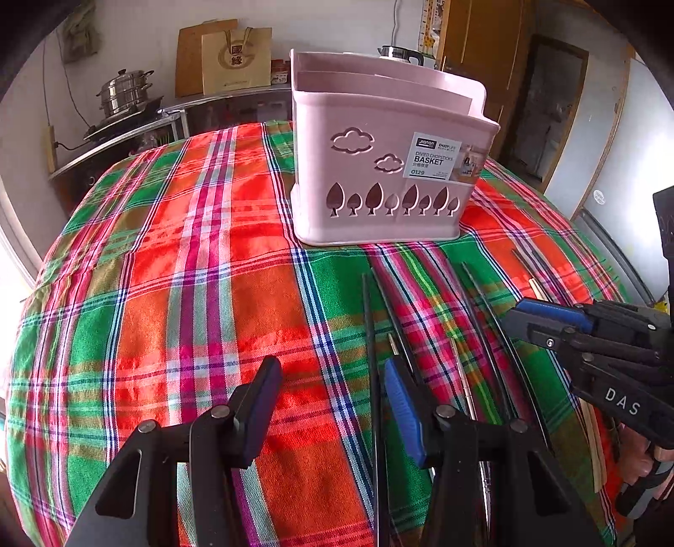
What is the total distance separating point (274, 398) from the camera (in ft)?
0.327

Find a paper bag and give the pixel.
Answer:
[236,59]

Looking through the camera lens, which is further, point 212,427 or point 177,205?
point 177,205

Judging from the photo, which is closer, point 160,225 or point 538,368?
point 538,368

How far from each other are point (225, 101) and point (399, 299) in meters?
1.355

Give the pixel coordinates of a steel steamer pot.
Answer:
[124,91]

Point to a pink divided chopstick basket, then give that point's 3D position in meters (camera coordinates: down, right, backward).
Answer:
(379, 168), at (-0.081, 0.030, -0.152)

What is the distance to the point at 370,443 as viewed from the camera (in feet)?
0.350

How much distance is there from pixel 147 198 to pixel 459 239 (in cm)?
33.1

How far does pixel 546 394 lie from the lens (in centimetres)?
12.0

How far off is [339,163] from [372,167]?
0.021 metres

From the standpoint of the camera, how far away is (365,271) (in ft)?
0.564

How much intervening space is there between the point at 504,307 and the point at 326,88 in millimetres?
201

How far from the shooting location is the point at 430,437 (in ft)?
0.211

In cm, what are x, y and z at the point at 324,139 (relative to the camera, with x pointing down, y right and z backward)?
(-8.9, -0.5, -13.0)

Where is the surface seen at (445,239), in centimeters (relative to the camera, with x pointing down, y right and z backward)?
(-4.8, 9.5, -20.4)

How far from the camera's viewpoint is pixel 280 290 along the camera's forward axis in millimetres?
156

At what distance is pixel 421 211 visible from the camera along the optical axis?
0.618ft

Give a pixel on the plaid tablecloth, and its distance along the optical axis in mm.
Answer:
(190,274), 158 mm

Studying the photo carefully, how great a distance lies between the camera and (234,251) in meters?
0.173

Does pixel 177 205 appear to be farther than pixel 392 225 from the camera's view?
Yes
